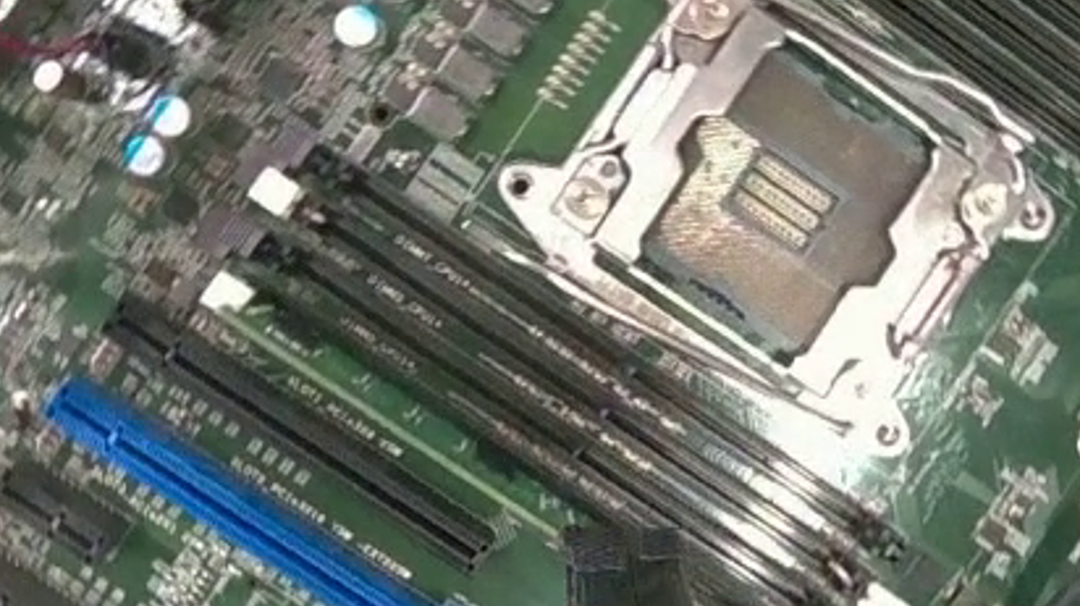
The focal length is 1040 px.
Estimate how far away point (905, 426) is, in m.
0.220
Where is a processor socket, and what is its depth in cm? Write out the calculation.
Location: (785, 198)
Endpoints: (609, 98), (961, 295)
Size in the image = √((961 - 609)² + (295 - 98)²) = 403 px
Real size ≈ 8.4 cm
Distance = focal length · real size / size in the image = 1040 · 8.4 / 403 = 21.7 cm
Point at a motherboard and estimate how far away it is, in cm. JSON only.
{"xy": [564, 101], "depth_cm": 21.6}
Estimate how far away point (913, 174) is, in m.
0.217
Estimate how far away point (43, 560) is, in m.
0.214
